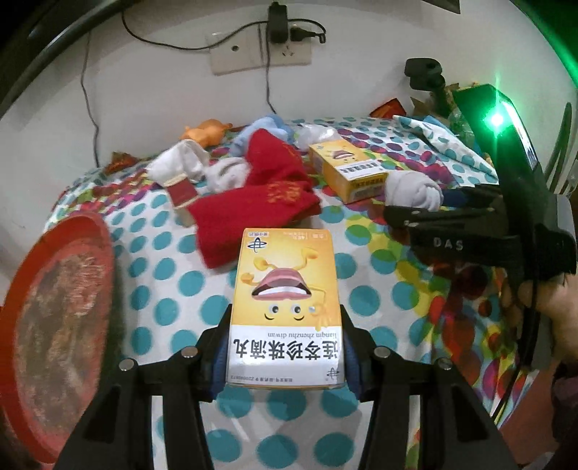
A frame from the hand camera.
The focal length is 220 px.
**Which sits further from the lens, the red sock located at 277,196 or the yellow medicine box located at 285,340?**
red sock

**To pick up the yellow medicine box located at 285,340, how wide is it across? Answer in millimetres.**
51

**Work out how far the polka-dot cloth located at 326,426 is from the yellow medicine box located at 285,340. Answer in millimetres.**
72

